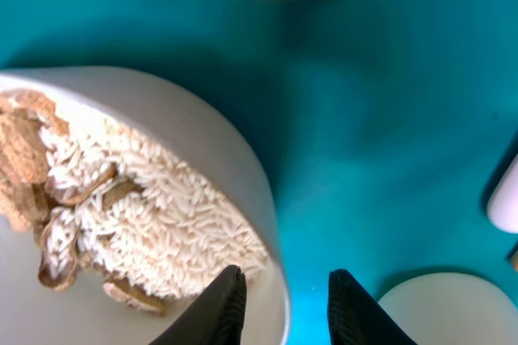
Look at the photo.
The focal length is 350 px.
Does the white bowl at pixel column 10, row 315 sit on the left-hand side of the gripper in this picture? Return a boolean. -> True
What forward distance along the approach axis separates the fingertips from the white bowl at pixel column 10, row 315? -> In the pointing direction, the distance still to close between the jaws and the white bowl at pixel column 10, row 315 is 1.0 cm.
